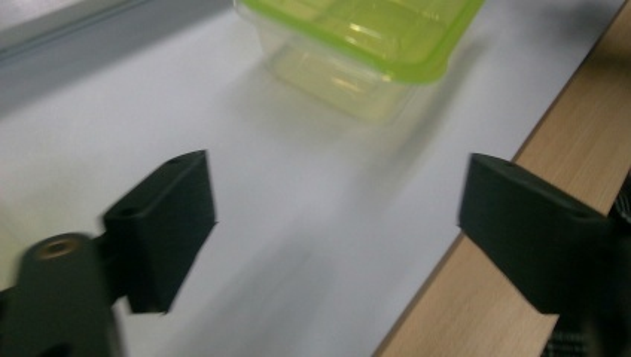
Tell me the distance from the viewpoint to pixel (463, 145). Use cm. Tell me briefly. Answer: Roughly 19 centimeters from the viewpoint.
What is the distance between pixel (249, 339) and the wooden strip seen at (566, 142), measured point to point? Use cm. Tell me briefly. Answer: Around 23 centimeters.
does the wooden strip seen at (566, 142) sit closer to the lens than pixel (466, 220) does
Reply YES or NO. Answer: NO
Which is further off, pixel (627, 145) or pixel (231, 280)? Answer in a sentence. Answer: I think pixel (627, 145).
I need to know which is nearer the camera, pixel (249, 339) or pixel (460, 146). Tell me briefly. Answer: Should be pixel (249, 339).
What's the depth to pixel (520, 112)? Use cm. Answer in a sentence. Answer: That's 21 centimeters.
Give the 3D distance separating pixel (627, 145) and pixel (466, 220). Use cm. Answer in a sentence. Answer: I get 19 centimeters.
